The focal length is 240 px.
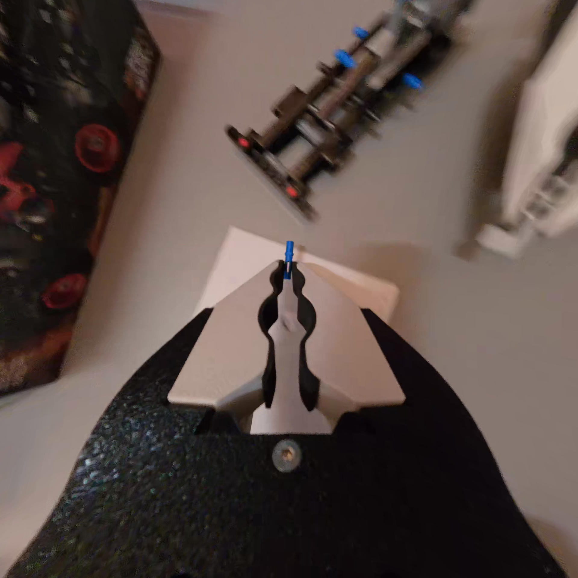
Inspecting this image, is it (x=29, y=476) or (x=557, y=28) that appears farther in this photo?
(x=29, y=476)

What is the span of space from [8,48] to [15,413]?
217mm

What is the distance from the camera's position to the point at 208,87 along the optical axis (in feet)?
0.620

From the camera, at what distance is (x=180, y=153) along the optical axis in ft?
0.607

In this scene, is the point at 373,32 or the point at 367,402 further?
the point at 373,32

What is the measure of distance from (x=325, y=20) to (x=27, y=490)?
0.407 meters

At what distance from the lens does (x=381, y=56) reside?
15.1 centimetres

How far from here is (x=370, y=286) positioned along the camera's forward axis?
171mm

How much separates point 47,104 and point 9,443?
22.0cm

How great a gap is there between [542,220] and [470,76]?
15.6 centimetres

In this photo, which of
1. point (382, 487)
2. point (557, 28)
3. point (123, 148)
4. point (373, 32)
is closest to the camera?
point (382, 487)

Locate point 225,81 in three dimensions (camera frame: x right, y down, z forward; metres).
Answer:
(-0.050, -0.162, 0.189)

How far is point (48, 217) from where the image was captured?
14.2cm

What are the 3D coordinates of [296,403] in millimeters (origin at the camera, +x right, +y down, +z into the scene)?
(5, 78, 165)

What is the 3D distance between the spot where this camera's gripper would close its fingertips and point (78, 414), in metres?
0.180

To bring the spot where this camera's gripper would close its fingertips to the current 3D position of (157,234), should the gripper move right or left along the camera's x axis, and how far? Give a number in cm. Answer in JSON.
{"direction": "left", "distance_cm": 9.8}

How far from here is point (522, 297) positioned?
0.547ft

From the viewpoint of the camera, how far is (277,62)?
0.619ft

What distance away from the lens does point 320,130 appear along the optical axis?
0.537 ft

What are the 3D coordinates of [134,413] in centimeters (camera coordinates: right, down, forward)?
(-3.9, 3.1, 6.1)

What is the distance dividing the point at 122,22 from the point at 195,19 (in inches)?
2.61

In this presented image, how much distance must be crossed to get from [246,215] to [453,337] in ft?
0.555

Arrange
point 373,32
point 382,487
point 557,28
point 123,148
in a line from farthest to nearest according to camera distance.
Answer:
point 123,148 → point 373,32 → point 557,28 → point 382,487

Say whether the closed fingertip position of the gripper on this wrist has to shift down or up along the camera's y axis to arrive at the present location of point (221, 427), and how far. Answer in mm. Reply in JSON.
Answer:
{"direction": "down", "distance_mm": 48}

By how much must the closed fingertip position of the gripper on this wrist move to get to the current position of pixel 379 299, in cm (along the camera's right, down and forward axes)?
(6.4, 2.2, 1.8)

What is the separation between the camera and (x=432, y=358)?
0.166 metres

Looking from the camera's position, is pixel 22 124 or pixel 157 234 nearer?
pixel 22 124
